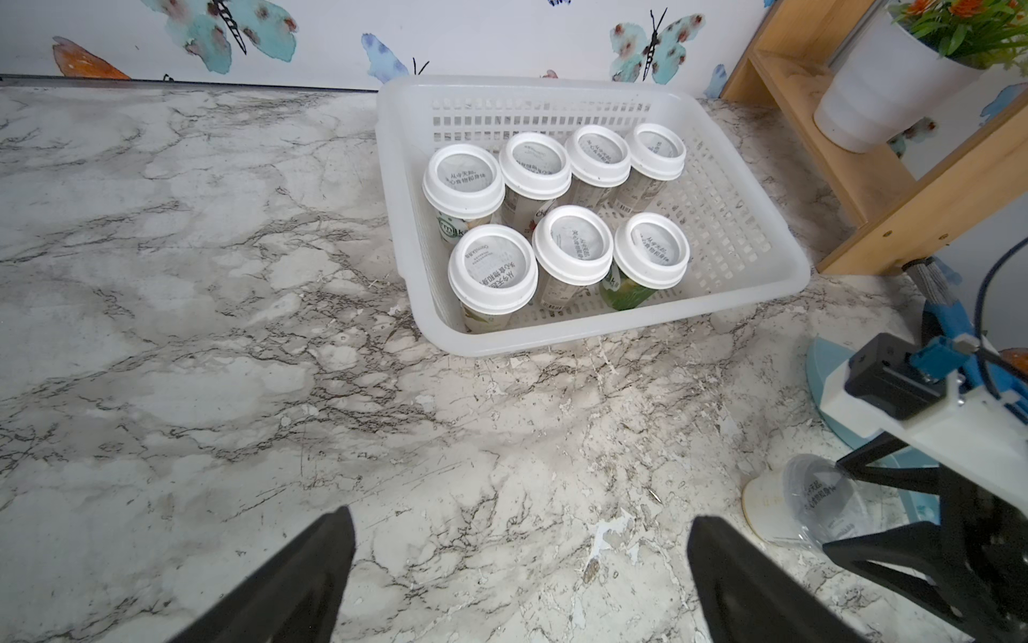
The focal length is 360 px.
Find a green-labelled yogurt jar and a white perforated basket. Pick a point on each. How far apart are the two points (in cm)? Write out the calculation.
Green-labelled yogurt jar: pixel (651, 244), depth ≈ 32.1 cm
White perforated basket: pixel (747, 264), depth ≈ 34.0 cm
Offset across the image ≈ 9.9 cm
Depth offset = 34.0 - 32.1 = 1.9 cm
Straight-line distance = √(offset across the image² + depth offset²) = √(9.9² + 1.9²) = 10.1 cm
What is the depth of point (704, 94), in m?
0.639
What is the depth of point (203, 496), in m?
0.248
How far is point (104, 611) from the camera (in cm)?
21.4
